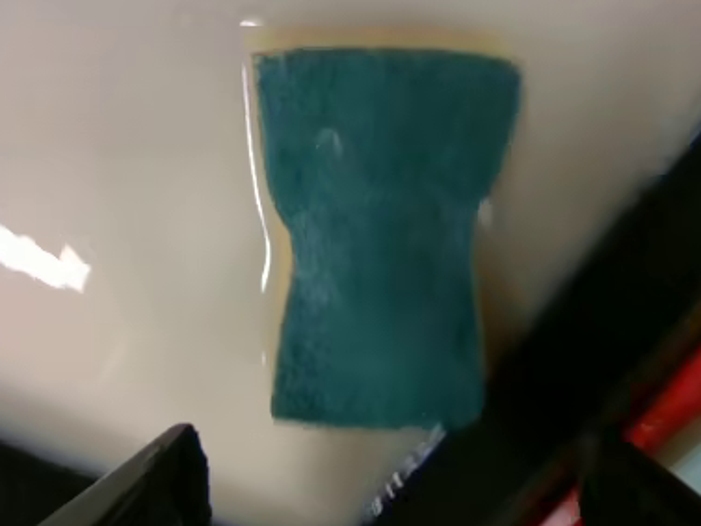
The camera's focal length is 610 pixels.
What's the camera's distance to the sponge at (383, 231) (inches)?
5
I want to know how far the spot at pixel (158, 460) is from the camera. In inches, please.
3
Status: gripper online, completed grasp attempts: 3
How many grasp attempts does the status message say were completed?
3 grasp attempts
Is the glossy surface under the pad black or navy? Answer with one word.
White
How far are the spot at pixel (157, 45) and the spot at pixel (158, 460) from each other (inches)?
4
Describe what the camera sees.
A sponge-like pad with a narrowed middle lies on a shiny, pale surface. Dark shapes cross the lower corners, and something red shows at the right edge. The picture is rather blurry, with bright reflections on the surface.
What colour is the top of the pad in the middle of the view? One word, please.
Green
